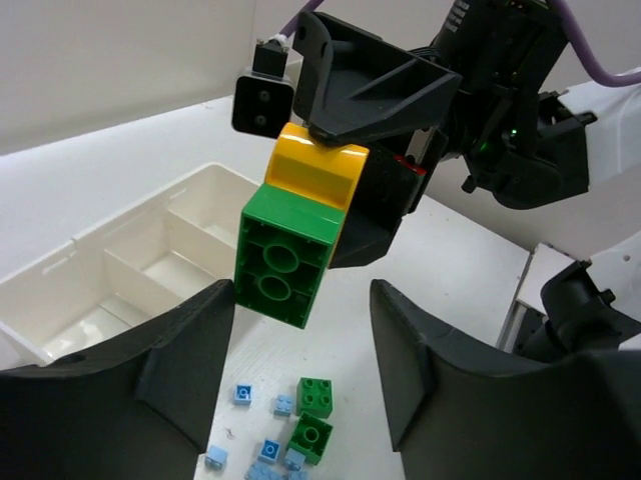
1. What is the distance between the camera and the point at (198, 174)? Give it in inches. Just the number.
18.6
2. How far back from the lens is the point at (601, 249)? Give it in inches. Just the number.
25.9
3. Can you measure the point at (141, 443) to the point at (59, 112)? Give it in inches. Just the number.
27.6
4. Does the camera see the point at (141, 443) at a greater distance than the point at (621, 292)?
Nope.
